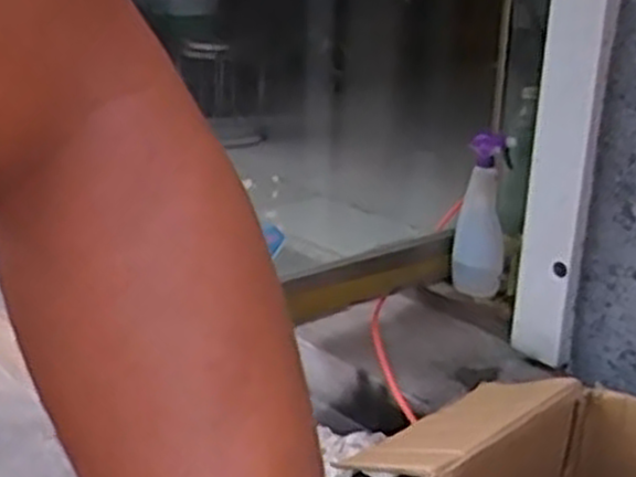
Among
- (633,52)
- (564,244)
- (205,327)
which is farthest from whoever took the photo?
(564,244)

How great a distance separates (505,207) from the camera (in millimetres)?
1550

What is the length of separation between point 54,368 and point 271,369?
0.066 m

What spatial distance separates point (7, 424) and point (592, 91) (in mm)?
1211

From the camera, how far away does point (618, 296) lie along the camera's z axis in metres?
1.325

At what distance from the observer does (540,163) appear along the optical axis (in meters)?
1.343

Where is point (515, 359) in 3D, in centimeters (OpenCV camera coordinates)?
(32.2, 19.7, 144.6)

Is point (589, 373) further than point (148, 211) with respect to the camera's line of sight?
Yes

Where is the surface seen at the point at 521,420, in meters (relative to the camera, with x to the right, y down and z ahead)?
(0.287, 0.256, 1.249)

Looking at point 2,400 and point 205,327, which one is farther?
point 2,400

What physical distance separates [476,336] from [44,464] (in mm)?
798

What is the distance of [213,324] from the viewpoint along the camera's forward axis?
10.18 inches

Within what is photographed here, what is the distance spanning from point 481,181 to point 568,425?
49.3 cm

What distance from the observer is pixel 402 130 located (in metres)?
2.039

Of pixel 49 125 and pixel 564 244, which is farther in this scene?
pixel 564 244

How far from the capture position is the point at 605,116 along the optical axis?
1261 millimetres

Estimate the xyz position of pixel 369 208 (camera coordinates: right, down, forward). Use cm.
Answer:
(11.6, -6.9, 199.8)

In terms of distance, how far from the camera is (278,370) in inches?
10.44

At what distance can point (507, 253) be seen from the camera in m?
1.559

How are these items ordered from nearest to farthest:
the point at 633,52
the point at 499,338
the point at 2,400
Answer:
1. the point at 633,52
2. the point at 499,338
3. the point at 2,400

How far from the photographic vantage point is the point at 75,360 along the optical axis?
259mm

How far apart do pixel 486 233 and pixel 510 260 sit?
7.0 cm

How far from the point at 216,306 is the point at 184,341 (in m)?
0.015
